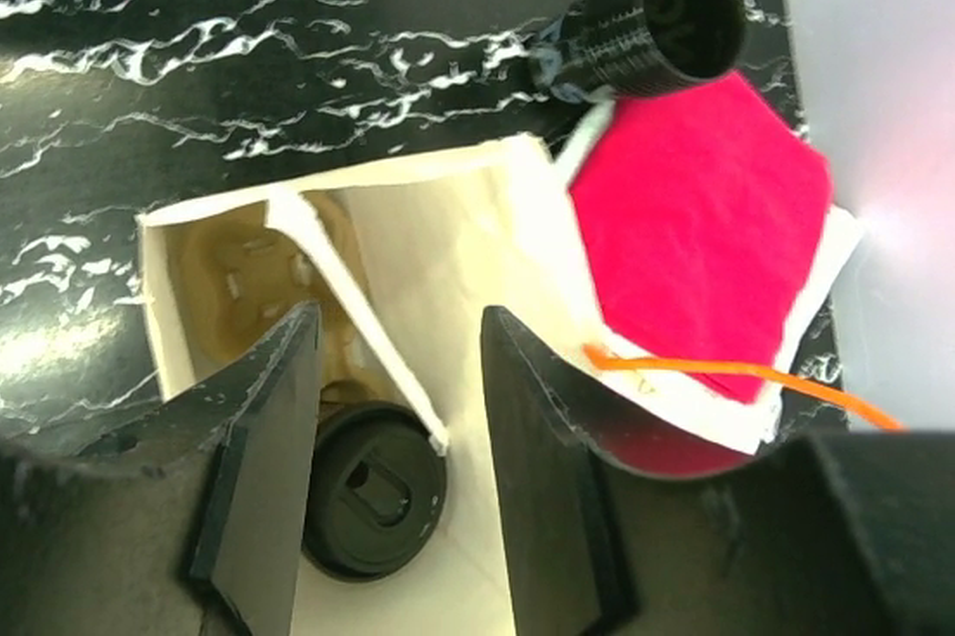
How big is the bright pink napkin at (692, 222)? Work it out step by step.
Real span ≈ 22.2 cm
Edge pixels: (643, 346), (748, 84)
Span in the image = √((748 − 643)² + (346 − 84)²) = 282 px
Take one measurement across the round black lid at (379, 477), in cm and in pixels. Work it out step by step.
Real span ≈ 8.5 cm
Edge pixels: (365, 580), (389, 404)
Span in the image = √((389 − 365)² + (580 − 404)²) = 178 px
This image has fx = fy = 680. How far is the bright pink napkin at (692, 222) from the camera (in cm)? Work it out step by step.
Depth = focal length × real span / span in the image = 680 × 22.2 / 282 = 53.5 cm
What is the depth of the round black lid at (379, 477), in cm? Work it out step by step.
Depth = focal length × real span / span in the image = 680 × 8.5 / 178 = 32.5 cm
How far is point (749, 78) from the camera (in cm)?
60.5
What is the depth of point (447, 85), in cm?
49.1
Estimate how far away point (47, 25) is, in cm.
39.5
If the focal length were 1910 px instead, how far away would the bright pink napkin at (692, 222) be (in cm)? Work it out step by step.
Depth = focal length × real span / span in the image = 1910 × 22.2 / 282 = 150.4 cm
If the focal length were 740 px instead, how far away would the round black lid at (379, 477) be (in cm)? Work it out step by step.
Depth = focal length × real span / span in the image = 740 × 8.5 / 178 = 35.3 cm
